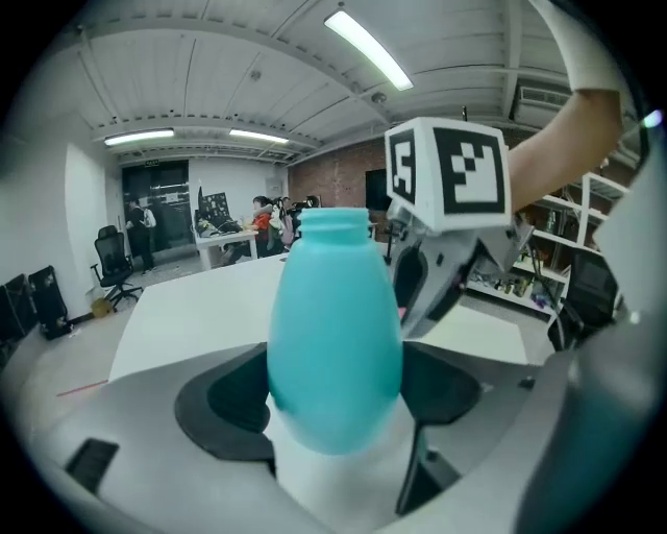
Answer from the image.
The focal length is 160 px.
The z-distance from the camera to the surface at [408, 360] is 7 centimetres.
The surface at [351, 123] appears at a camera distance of 272 centimetres.
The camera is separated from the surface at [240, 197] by 399 centimetres.
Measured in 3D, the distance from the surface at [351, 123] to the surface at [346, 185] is 141 centimetres.
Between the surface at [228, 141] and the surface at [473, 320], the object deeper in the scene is the surface at [228, 141].
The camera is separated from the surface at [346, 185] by 351 centimetres.
